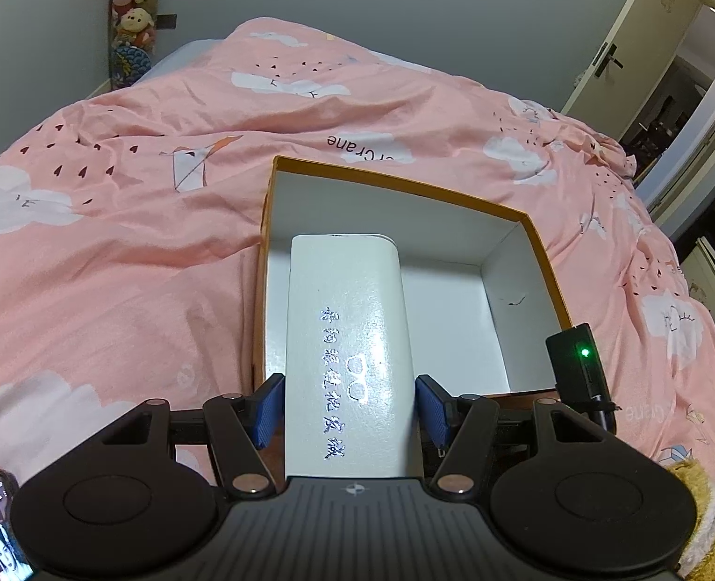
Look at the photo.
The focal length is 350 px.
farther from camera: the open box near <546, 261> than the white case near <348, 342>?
yes
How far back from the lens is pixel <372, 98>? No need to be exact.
49 cm
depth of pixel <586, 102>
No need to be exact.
144 cm
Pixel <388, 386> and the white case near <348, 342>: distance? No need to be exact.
2 cm
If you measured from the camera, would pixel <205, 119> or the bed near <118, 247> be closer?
the bed near <118, 247>
